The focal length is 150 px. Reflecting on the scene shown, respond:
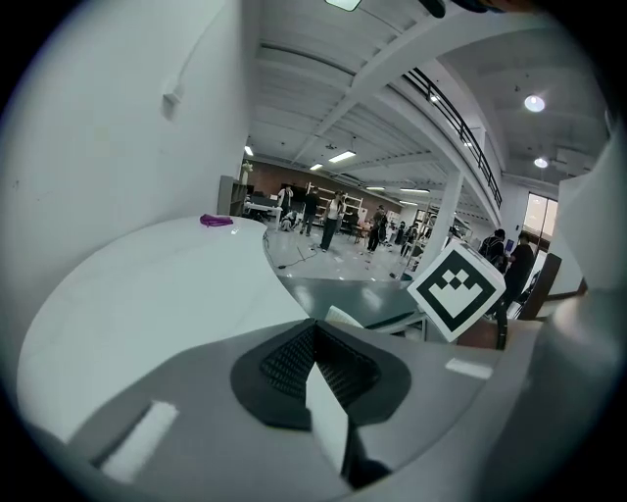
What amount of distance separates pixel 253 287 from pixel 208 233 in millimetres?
403

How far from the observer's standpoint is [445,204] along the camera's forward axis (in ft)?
7.54

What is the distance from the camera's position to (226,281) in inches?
12.17

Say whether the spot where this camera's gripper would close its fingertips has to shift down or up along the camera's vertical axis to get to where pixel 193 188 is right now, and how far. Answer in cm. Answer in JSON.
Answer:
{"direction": "up", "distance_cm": 45.6}

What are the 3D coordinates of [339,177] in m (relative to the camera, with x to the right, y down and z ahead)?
(1.012, -2.544, 5.022)

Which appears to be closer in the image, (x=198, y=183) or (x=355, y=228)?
(x=198, y=183)

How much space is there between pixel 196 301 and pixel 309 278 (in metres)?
1.87

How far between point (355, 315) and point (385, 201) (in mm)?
5091

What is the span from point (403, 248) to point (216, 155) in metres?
5.72

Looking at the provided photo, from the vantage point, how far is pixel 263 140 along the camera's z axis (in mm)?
3866

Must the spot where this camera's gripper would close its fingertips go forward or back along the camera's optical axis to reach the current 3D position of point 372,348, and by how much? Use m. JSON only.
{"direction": "back", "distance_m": 0.046}

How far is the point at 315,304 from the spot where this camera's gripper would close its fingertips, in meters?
1.61

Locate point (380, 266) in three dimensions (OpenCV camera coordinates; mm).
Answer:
(1908, 508, 3847)

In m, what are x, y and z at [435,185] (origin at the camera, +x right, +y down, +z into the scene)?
(3.863, -1.939, 3.607)

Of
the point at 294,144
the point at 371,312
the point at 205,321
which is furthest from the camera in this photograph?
the point at 294,144

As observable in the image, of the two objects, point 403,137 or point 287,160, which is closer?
point 403,137

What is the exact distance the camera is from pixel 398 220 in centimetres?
535.9

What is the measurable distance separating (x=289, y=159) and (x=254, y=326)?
574.7cm

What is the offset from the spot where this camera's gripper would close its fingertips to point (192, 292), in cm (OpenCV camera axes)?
(-24.5, 3.6, 13.1)

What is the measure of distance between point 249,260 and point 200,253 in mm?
154

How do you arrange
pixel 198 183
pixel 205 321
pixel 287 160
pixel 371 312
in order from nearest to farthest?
pixel 205 321
pixel 198 183
pixel 371 312
pixel 287 160

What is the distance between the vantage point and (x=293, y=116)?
7.931ft

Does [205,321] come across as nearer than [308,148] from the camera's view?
Yes

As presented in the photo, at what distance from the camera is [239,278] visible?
33.3cm

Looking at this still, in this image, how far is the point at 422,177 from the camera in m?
3.62

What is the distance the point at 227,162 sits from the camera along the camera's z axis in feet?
4.59

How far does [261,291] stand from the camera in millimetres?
314
